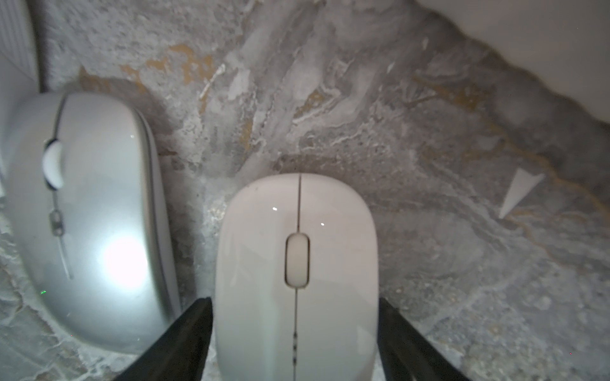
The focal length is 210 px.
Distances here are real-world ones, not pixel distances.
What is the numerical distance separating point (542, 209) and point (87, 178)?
16.6cm

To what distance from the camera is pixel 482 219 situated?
8.3 cm

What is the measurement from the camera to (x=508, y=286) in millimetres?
89

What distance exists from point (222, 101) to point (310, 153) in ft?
0.13

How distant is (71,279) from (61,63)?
80mm

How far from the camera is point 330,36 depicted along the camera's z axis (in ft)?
0.24

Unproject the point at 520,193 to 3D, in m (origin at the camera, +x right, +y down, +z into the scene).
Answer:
(0.086, 0.002, 0.080)

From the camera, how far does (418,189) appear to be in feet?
0.27

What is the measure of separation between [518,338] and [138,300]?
0.16 m

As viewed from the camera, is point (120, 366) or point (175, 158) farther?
point (120, 366)

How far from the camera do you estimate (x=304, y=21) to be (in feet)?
0.24

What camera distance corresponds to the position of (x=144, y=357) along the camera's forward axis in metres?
0.06

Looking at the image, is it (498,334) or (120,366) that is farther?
(120,366)

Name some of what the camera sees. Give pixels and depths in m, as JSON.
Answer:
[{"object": "silver mouse", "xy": [88, 214], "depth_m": 0.076}]

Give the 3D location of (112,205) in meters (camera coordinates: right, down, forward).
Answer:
(-0.064, 0.006, 0.076)

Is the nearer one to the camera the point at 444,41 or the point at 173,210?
the point at 444,41

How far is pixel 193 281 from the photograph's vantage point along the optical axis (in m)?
0.10

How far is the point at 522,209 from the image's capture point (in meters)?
0.08
